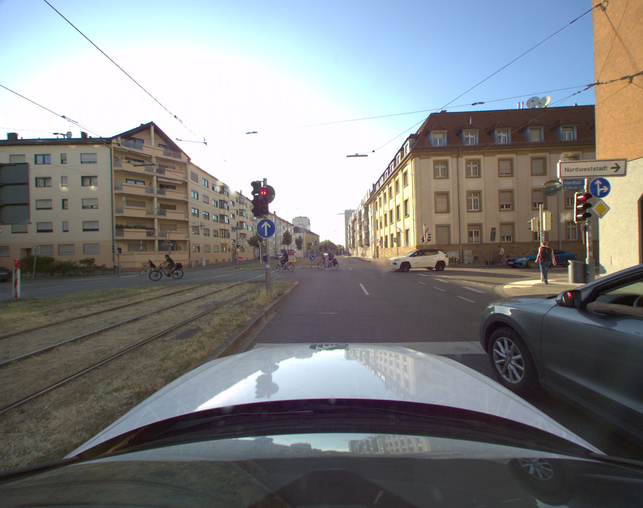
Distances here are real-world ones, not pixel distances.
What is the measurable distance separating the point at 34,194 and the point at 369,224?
49531mm

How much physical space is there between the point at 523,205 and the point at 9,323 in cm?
3415

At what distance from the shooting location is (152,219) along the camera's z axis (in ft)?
104

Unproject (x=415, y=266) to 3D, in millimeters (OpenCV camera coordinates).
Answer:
(6489, 1016, 17536)

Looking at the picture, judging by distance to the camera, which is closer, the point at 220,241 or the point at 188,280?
the point at 188,280

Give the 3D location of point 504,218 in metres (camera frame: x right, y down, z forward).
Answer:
(18.38, -3.48, 24.75)

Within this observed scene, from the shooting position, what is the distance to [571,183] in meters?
7.23

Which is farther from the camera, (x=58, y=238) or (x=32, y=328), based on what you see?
(x=58, y=238)

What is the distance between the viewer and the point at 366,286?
34.7 feet

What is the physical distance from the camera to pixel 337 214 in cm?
4267

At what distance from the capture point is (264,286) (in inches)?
406

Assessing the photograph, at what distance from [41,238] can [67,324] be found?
3808cm

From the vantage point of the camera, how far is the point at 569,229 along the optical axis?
25.0m

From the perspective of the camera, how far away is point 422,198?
2497 cm

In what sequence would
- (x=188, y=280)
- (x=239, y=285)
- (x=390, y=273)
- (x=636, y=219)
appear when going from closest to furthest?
(x=636, y=219) < (x=239, y=285) < (x=188, y=280) < (x=390, y=273)

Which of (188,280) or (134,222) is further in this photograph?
(134,222)

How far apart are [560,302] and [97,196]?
41431 millimetres

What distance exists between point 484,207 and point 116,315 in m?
29.3

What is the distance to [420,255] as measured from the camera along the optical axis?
1769cm

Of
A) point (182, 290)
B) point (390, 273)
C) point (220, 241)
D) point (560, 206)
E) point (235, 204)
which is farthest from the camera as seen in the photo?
point (235, 204)

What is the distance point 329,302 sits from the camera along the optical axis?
7280 millimetres

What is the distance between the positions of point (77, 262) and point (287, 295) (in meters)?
36.0

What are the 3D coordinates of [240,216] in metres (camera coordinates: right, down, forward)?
(-19.67, -8.20, 55.56)
